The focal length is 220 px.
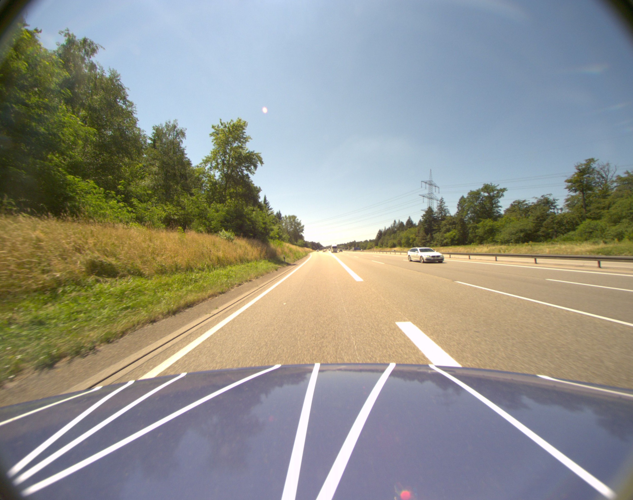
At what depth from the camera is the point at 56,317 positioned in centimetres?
416

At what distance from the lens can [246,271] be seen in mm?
13764

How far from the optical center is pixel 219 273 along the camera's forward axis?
10.9 metres

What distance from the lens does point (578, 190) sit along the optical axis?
6188 centimetres

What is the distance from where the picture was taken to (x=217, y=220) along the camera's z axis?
22.3 metres

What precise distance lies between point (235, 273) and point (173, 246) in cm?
325

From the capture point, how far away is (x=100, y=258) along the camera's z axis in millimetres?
6624

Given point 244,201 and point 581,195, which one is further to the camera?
point 581,195

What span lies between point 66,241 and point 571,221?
9145cm

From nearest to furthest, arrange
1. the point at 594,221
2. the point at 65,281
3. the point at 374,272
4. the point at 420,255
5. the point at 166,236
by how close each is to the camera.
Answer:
the point at 65,281 → the point at 166,236 → the point at 374,272 → the point at 420,255 → the point at 594,221

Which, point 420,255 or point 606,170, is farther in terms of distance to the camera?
point 606,170

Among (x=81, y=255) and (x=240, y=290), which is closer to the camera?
(x=81, y=255)

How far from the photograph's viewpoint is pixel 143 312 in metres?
5.23

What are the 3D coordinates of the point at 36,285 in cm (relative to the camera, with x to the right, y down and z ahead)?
(-573, 67, 453)

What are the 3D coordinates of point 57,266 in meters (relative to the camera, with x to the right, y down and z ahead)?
(-6.05, 0.34, 5.16)

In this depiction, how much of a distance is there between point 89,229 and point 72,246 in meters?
1.81

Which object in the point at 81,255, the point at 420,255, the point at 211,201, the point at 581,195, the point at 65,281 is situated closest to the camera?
the point at 65,281

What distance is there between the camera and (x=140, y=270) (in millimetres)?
7286

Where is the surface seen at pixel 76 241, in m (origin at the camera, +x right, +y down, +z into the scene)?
(-7.04, -0.31, 6.48)

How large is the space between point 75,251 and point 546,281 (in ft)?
56.5

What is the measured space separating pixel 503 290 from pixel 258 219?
2794 centimetres

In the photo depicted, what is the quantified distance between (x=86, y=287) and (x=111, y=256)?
183cm

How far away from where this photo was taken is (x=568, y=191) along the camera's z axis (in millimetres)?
63109
